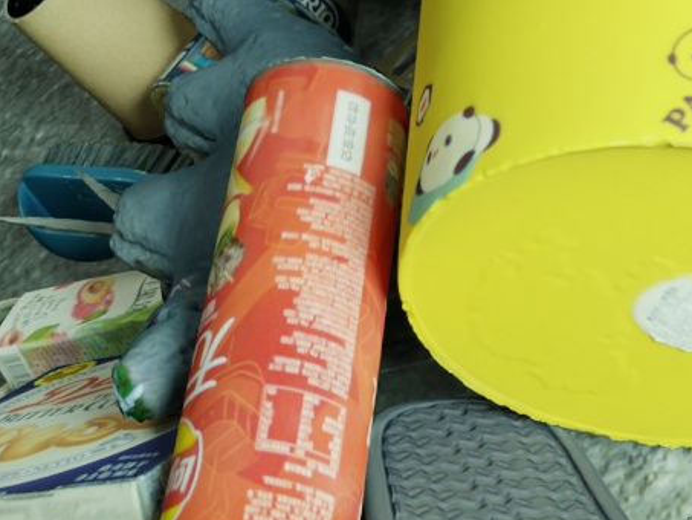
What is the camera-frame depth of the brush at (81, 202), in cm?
82.9
